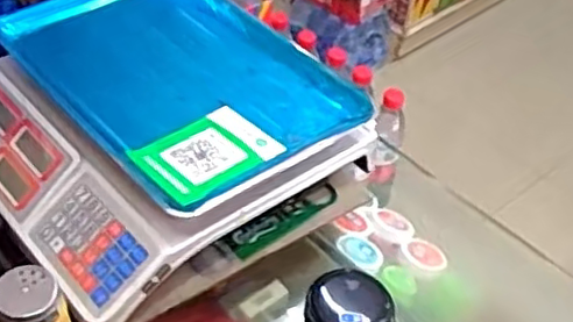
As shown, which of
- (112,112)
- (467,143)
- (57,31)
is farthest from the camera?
(467,143)

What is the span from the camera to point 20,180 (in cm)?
68.1

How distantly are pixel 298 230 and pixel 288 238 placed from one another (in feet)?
0.044

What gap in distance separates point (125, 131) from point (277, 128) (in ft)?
0.465

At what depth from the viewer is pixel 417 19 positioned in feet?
7.872

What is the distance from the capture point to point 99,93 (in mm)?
702

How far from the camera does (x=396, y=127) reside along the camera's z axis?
1.253 m

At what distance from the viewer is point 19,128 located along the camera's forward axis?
2.309 ft

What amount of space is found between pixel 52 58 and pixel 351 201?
335mm

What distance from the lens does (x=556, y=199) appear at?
82.83 inches

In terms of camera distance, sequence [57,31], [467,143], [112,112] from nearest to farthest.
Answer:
[112,112]
[57,31]
[467,143]

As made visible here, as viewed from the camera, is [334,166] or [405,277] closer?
[334,166]

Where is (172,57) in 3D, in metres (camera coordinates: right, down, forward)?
(-0.115, -0.106, 0.761)

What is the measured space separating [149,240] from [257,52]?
0.245 metres

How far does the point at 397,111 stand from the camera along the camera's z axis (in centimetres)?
122.9

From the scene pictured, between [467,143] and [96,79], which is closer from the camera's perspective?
[96,79]

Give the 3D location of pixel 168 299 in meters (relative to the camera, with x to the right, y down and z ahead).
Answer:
(-0.106, 0.125, 0.671)

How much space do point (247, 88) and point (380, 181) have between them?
631 mm

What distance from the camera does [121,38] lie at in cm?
77.2

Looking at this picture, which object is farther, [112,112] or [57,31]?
[57,31]

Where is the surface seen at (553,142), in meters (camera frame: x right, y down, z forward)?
(0.746, -0.051, 2.205)

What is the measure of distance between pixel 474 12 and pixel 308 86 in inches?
84.15

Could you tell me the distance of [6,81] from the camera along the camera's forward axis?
28.81 inches
